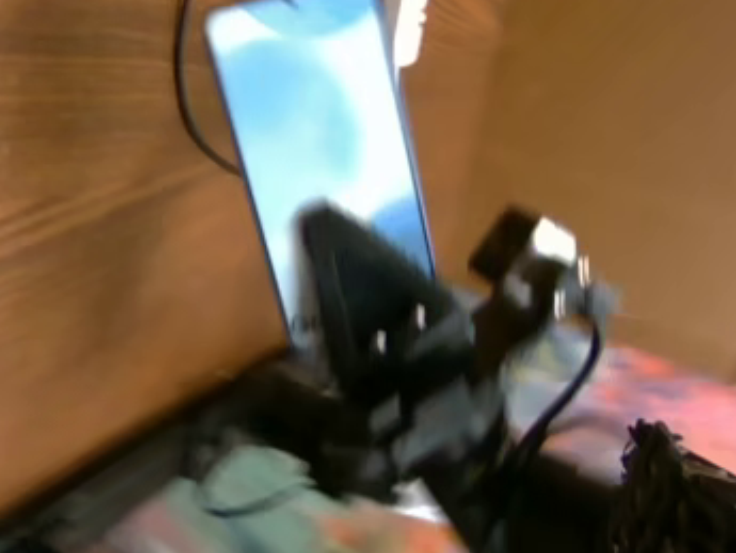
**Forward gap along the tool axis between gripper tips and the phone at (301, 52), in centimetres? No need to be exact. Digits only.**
23

